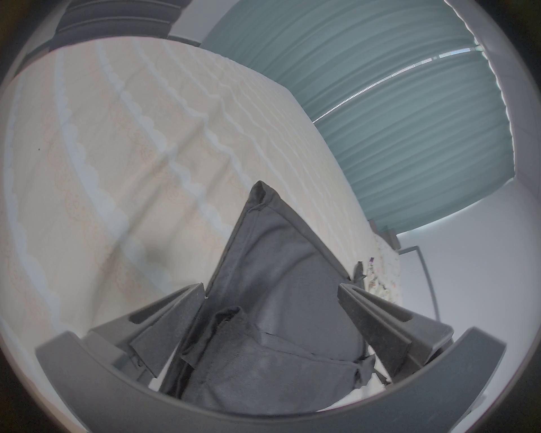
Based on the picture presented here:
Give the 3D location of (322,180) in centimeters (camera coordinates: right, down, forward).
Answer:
(18.6, -12.7, 49.2)

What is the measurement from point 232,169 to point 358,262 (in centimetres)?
53.7

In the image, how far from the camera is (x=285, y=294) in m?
0.172

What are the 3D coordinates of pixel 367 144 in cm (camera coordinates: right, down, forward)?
(97.8, -72.5, 120.3)

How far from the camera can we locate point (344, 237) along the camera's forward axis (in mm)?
463

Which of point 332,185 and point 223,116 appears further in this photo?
point 332,185

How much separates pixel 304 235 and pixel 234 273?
15.0cm

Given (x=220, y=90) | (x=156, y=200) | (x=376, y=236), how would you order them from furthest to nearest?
1. (x=376, y=236)
2. (x=220, y=90)
3. (x=156, y=200)

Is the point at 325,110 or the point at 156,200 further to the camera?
the point at 325,110

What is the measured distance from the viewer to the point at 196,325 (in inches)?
3.59

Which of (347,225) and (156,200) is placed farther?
(347,225)

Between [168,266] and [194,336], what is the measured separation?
0.194 ft

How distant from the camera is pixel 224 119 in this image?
0.704 ft

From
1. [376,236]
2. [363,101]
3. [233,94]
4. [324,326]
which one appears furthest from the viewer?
[376,236]

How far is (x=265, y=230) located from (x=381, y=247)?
149.8 centimetres

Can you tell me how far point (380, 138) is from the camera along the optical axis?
3.658ft

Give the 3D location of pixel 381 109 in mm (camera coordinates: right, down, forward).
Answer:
(1034, -996, 949)

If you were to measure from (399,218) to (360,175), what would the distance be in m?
0.822

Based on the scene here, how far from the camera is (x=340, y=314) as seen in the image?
0.844 ft

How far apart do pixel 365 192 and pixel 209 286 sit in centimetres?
184.9

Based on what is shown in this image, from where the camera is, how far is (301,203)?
30.4cm

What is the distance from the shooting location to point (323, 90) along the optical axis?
1078 mm

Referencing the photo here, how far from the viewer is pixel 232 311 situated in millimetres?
113
